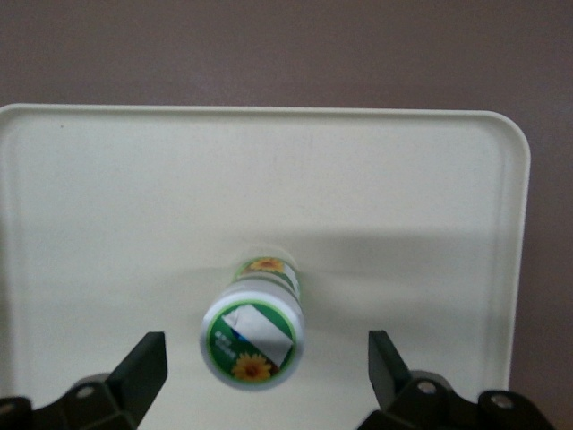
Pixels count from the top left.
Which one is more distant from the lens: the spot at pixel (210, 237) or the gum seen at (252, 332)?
The spot at pixel (210, 237).
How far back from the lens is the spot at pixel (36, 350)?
10.6 in.
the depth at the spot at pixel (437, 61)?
9.5 in.
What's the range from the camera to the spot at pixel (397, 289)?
10.1 in.
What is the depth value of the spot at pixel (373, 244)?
10.0 in.
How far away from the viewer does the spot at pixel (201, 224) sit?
10.0 in.
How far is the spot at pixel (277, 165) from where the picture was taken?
9.8 in.
